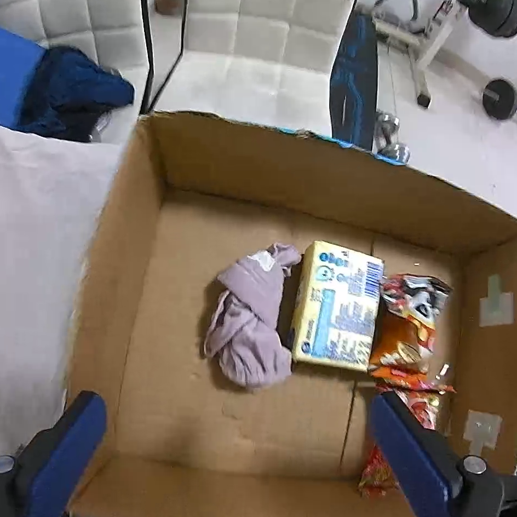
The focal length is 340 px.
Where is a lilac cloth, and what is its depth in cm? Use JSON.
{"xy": [251, 319], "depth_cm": 25.1}
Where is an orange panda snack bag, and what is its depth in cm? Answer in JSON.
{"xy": [409, 325], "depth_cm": 24.5}
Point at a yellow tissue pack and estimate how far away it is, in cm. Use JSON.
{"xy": [338, 308], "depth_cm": 24.7}
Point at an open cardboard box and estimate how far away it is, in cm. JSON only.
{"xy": [136, 341], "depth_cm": 26.6}
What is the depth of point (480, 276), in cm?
26.8
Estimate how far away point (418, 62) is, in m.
1.266
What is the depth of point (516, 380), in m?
0.200
